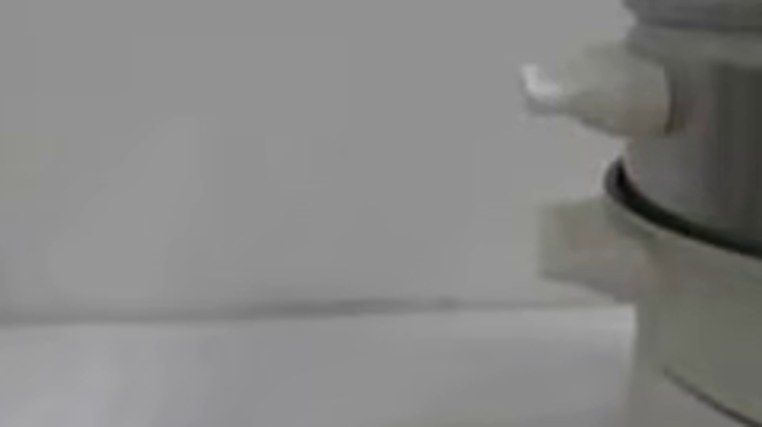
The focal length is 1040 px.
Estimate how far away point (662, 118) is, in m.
0.34
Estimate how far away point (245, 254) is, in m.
0.72
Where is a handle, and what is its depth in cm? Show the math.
Position in the image: (602, 83)
Opposite edges: (523, 91), (668, 91)
Size in pixels = 668 - 523 = 145 px
True size ≈ 4.6 cm
Distance = focal length · true size / size in pixels = 1040 · 4.6 / 145 = 33.0 cm
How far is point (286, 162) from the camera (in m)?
0.70
